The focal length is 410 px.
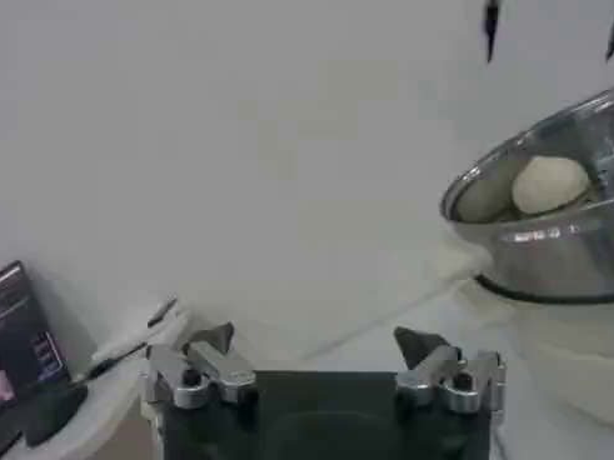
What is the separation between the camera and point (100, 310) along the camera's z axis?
46.5 cm

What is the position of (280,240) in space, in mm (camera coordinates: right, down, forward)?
(-30, 12, 470)

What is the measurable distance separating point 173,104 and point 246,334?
0.271 metres

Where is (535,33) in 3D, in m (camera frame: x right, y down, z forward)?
(0.245, -0.211, 0.447)

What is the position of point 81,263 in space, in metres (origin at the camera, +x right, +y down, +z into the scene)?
(-0.254, 0.037, 0.458)

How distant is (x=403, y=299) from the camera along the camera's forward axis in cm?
48.8

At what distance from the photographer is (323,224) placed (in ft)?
1.541

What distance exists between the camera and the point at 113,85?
434 millimetres

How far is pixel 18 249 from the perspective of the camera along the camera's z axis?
45.1cm

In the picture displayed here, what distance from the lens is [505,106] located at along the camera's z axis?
1.499ft

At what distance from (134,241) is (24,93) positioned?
0.193 meters

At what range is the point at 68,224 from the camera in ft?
1.483

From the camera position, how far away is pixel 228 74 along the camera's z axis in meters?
0.438

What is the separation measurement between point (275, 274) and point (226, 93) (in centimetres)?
20.6

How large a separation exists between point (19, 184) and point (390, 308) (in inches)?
17.33

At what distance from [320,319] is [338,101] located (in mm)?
247

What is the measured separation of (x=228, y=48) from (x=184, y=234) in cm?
20.6

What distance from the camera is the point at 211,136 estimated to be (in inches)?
17.64
